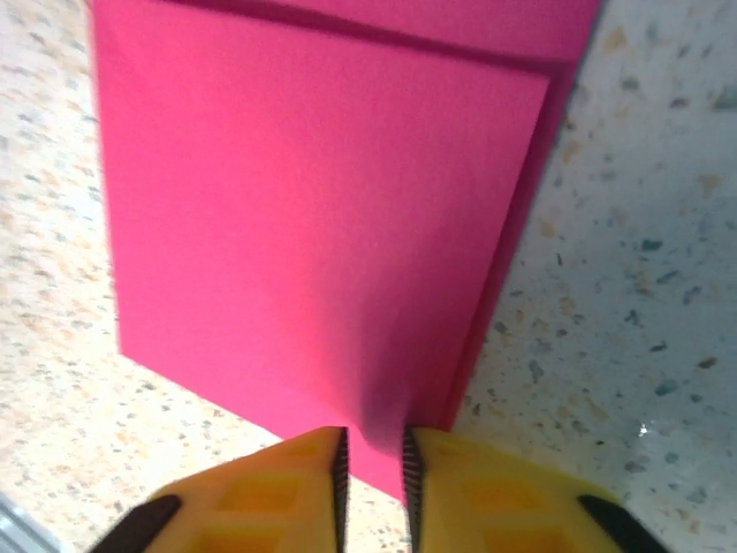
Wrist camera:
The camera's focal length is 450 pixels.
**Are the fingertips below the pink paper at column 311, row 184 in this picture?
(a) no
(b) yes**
b

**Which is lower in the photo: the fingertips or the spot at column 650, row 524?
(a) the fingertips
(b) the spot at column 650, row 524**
b

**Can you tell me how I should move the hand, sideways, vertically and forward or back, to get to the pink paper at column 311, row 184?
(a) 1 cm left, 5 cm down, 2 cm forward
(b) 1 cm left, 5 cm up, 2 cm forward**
b

